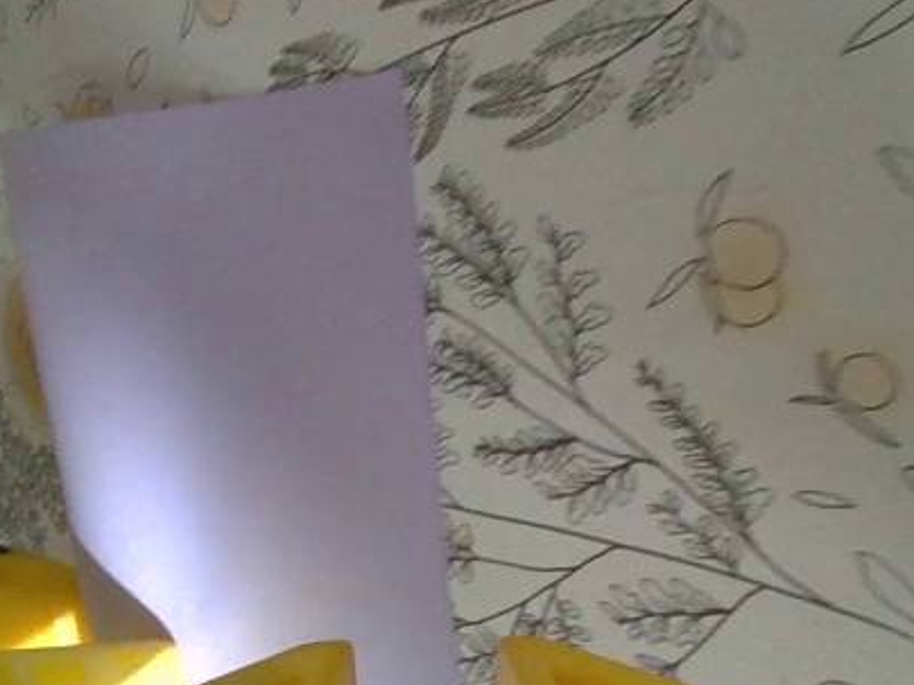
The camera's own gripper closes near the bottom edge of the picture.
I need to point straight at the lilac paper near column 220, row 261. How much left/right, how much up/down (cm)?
Left: 3.7 centimetres, then up: 1.6 centimetres
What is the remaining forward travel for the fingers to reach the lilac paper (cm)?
8.7 centimetres
